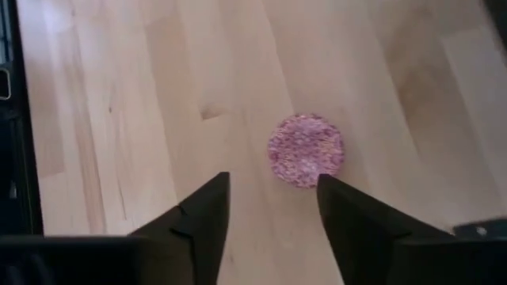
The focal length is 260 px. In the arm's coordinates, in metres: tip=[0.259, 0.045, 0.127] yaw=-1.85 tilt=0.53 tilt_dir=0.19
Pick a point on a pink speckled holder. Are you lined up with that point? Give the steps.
Pink speckled holder: at (306, 150)
Spot straight below the gripper: (297, 177)
Error right in the picture ≈ 0.007 m
Error up in the picture ≈ 0.022 m
Picture right, in the arm's axes = (cos(yaw), sin(yaw)) = (cos(-1.85), sin(-1.85)) = (-0.276, -0.961)
Picture up, in the arm's axes = (-sin(yaw), cos(yaw)) = (0.961, -0.276)
Move = error right · picture right + error up · picture up = 0.007 · (-0.276, -0.961) + 0.022 · (0.961, -0.276) = (0.019, -0.013) m
Goal = tip + move = (0.259, 0.045) + (0.019, -0.013) = (0.278, 0.032) m
Length of the move = √(0.019² + (-0.013)²) = 0.023 m
Lined up (within 0.02 m)? 0.023 ≥ 0.02, so no
